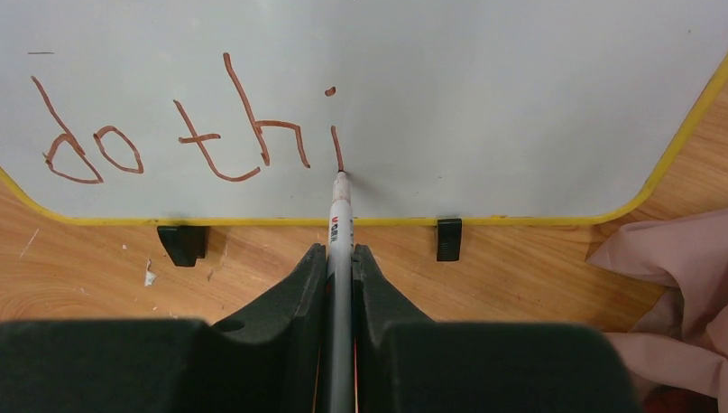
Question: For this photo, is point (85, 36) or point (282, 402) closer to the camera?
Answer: Point (282, 402).

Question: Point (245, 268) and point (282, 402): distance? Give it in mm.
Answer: Roughly 199 millimetres in a straight line.

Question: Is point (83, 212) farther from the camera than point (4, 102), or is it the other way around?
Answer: It would be point (83, 212).

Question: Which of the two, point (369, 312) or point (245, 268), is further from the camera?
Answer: Point (245, 268) is more distant.

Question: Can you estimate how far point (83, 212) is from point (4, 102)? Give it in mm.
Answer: Approximately 73 millimetres.

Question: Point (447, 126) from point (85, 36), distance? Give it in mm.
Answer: Looks like 154 millimetres.

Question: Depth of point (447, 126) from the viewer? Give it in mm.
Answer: 175 millimetres from the camera.

